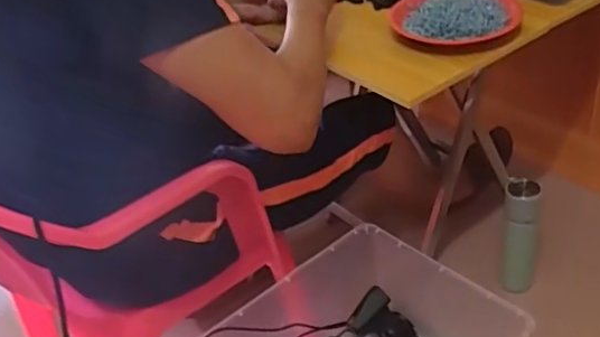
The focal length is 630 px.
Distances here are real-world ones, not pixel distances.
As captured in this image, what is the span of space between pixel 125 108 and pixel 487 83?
775mm

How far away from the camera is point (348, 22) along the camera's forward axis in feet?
3.267

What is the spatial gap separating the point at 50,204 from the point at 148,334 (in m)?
0.226

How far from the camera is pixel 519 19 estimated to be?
36.65 inches

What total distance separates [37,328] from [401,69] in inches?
31.12

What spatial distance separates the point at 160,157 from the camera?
3.287 feet

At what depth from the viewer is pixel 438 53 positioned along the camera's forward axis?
887 mm

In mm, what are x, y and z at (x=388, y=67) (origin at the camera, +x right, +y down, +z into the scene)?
(130, -142, 895)

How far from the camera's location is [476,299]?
0.766 meters

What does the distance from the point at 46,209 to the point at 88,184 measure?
2.54 inches

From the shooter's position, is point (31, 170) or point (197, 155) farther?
point (197, 155)

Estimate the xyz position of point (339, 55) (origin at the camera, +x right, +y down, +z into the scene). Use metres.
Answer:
(0.064, -0.166, 0.949)

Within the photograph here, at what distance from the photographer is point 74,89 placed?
0.899 metres

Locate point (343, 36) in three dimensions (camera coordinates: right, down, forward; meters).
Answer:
(0.071, -0.200, 0.978)

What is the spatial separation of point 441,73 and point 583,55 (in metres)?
0.605

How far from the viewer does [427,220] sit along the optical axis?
1.305 m

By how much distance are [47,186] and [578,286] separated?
0.960 meters

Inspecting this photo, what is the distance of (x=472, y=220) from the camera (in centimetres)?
146.8

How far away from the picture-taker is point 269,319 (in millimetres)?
981
